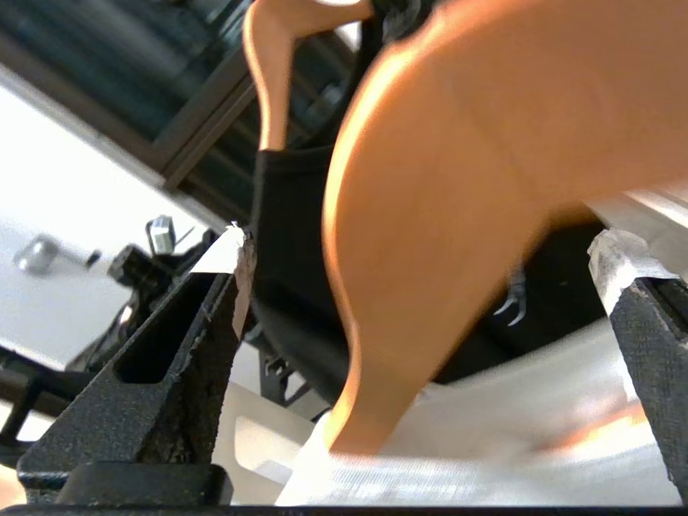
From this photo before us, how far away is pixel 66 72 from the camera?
1.562 m

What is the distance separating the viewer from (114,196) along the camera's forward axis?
1.610 meters

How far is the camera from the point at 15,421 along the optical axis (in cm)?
40.5

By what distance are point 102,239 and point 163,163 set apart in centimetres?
32.9

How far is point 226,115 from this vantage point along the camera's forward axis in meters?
1.650

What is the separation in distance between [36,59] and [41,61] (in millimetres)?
15

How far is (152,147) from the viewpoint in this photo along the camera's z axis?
1672 mm

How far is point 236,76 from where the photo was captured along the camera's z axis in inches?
63.71

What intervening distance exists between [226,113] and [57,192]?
592 millimetres

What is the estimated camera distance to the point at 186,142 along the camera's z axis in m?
1.676

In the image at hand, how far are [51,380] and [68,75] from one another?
145.2 cm

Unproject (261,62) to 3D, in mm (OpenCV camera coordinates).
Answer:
(-70, -168, 404)

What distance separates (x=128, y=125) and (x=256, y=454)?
4.789 ft

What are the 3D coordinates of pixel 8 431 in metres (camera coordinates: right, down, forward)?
(-0.268, 0.140, 0.395)

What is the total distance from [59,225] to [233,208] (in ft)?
1.826

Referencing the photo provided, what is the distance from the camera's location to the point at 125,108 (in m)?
1.628

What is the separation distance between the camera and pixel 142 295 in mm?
723

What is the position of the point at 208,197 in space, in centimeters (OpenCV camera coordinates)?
(-49.8, -22.5, 176.9)
